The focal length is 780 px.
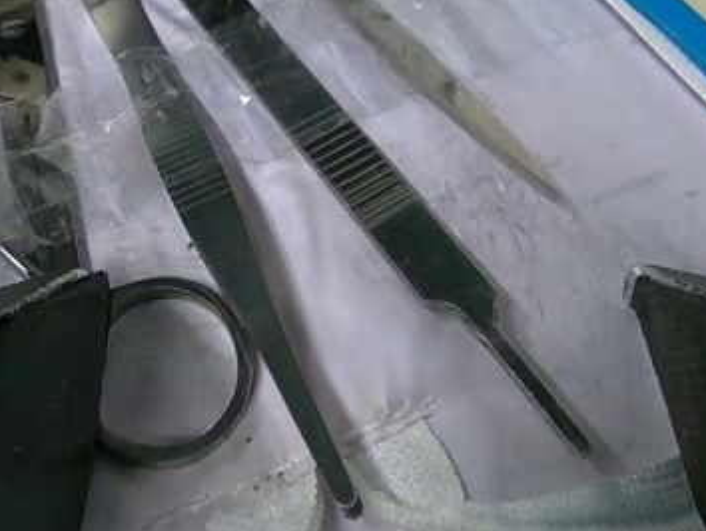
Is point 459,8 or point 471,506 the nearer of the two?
point 471,506

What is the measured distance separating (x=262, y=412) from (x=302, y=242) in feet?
0.088

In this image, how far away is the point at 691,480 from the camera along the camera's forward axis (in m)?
0.088

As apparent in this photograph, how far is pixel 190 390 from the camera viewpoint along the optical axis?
9.9 cm

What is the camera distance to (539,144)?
0.404 ft

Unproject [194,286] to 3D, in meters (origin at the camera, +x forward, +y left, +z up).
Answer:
(0.106, 0.022, -0.003)

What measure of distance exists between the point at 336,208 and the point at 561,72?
0.155 feet

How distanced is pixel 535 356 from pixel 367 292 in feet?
0.077

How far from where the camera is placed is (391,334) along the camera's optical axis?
10.4cm

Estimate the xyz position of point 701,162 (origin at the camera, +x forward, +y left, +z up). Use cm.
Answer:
(12.0, -5.2, 1.6)

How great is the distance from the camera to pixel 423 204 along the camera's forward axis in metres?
0.116

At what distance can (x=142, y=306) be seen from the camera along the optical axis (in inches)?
4.13

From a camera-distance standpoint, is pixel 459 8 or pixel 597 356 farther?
pixel 459 8

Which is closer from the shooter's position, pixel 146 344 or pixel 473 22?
pixel 146 344

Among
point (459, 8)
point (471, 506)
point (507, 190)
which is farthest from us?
point (459, 8)

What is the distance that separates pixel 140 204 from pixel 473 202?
0.163ft

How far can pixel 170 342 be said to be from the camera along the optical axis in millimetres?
102

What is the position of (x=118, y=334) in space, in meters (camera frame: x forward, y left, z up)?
(0.102, 0.032, -0.009)

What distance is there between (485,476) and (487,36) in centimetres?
7.9

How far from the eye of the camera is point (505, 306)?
10.7 cm

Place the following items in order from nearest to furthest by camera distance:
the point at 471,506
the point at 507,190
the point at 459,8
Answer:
the point at 471,506
the point at 507,190
the point at 459,8

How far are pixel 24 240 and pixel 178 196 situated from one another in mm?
23

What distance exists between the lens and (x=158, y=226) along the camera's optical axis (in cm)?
11.3
